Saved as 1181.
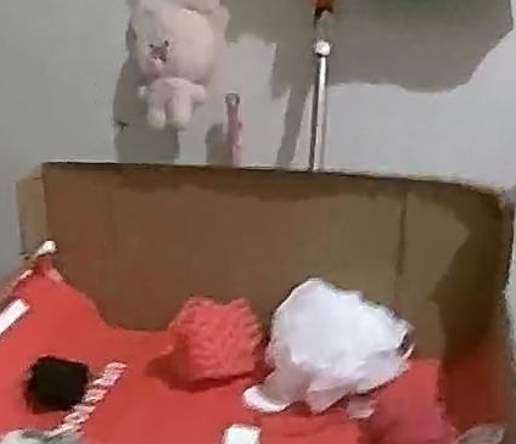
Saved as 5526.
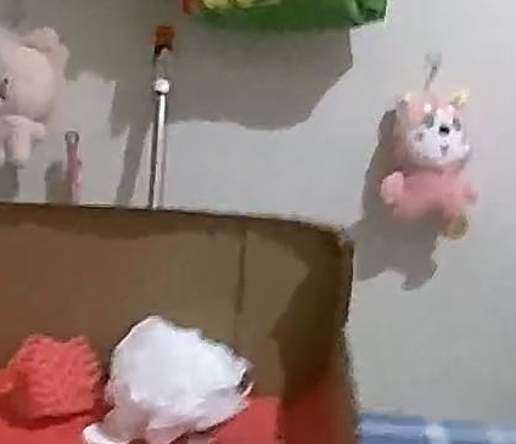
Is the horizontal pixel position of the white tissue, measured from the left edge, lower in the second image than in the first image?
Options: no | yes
yes
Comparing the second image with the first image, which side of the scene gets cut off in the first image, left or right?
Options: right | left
right
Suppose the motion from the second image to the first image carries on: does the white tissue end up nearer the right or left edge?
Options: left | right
right
